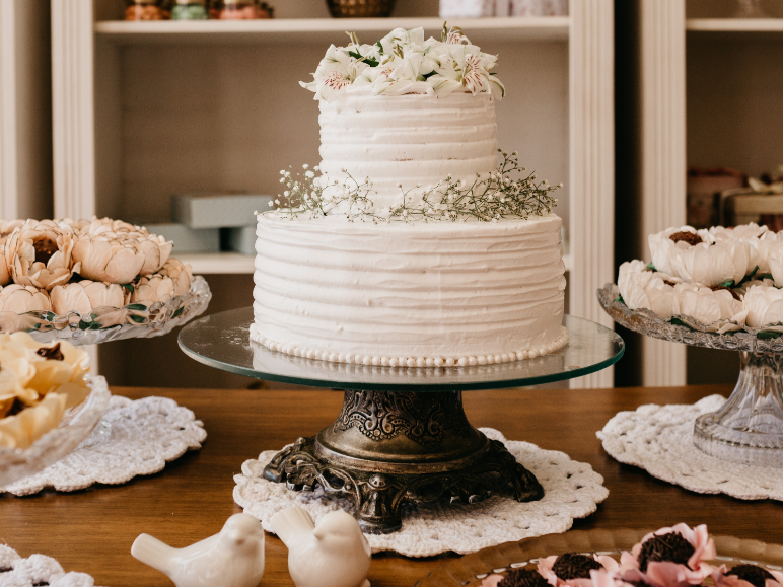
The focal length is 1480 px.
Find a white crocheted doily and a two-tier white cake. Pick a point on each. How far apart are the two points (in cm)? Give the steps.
White crocheted doily: at (450, 519), depth ≈ 103.8 cm
Two-tier white cake: at (409, 220), depth ≈ 108.6 cm
Difference across the image ≈ 21.4 cm
Depth difference = 108.6 - 103.8 = 4.8 cm
Distance = √(difference across the image² + depth difference²) = √(21.4² + 4.8²) = 21.9 cm
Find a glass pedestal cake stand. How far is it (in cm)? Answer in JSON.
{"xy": [400, 420], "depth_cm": 107.9}
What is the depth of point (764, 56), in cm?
209.4
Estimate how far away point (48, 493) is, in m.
1.083
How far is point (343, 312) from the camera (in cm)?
107.5
